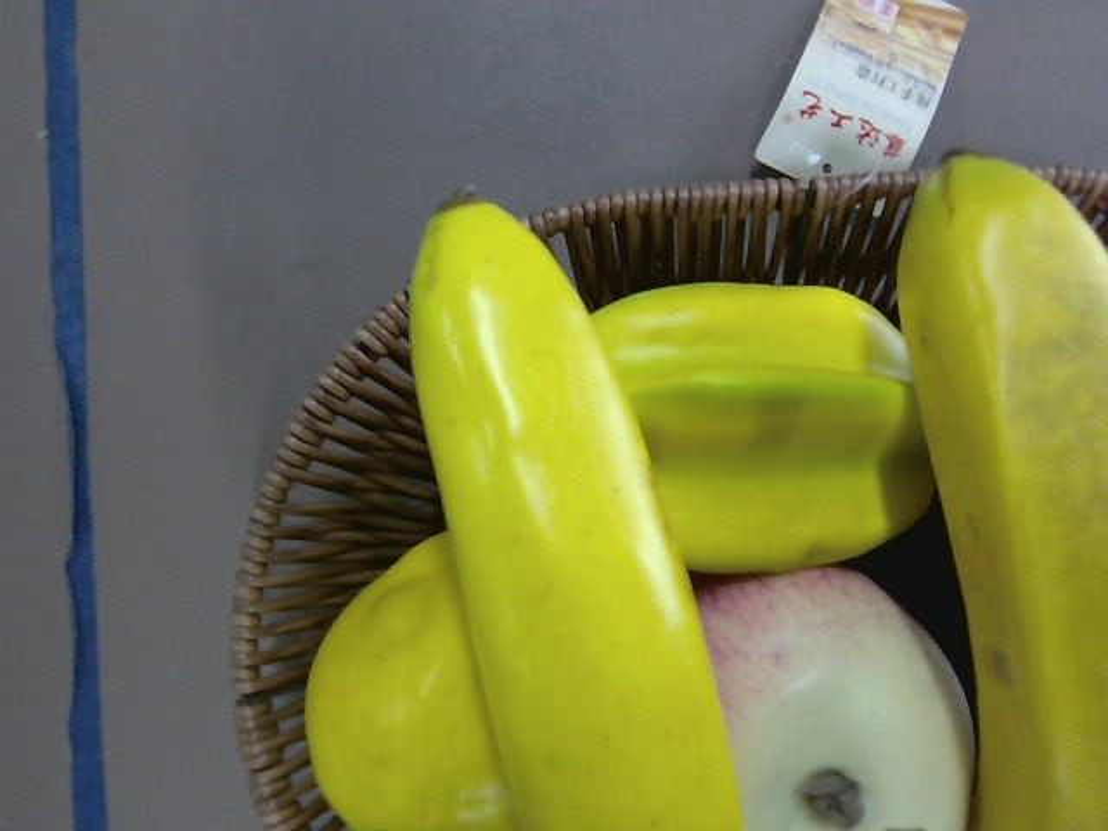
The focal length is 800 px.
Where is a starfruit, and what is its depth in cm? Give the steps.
Location: (779, 418)
Edges: (740, 286), (796, 568)
Size in the image = √((796 − 740)² + (568 − 286)²) = 288 px
Actual size ≈ 6.8 cm
Distance from the camera = focal length × actual size ÷ size in the image = 800 × 6.8 ÷ 288 = 18.9 cm
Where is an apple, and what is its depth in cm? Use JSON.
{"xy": [831, 710], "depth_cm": 16.1}
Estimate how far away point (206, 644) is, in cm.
24.0
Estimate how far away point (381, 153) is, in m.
0.24
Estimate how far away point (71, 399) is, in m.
0.24
